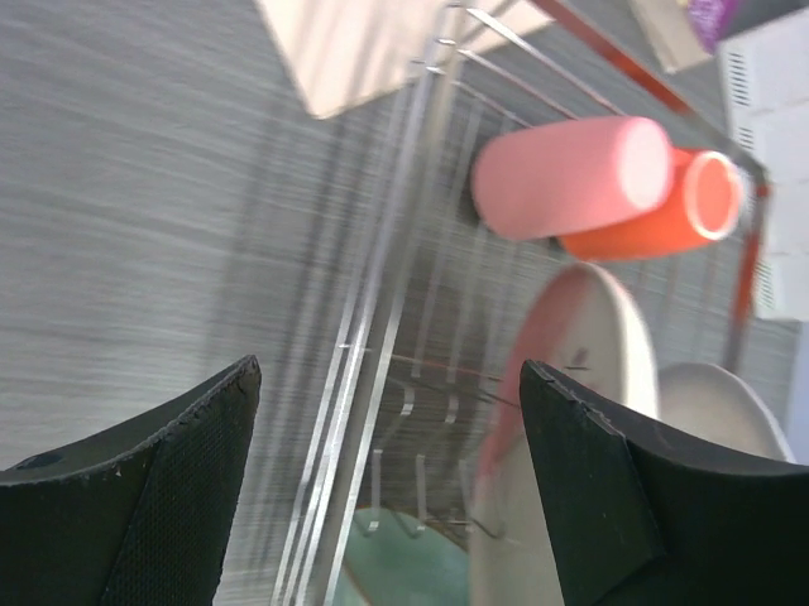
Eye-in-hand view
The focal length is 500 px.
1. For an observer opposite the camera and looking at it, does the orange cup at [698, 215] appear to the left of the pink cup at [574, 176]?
Yes.
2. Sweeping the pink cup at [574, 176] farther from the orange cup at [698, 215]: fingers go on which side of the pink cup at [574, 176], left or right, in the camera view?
Right.
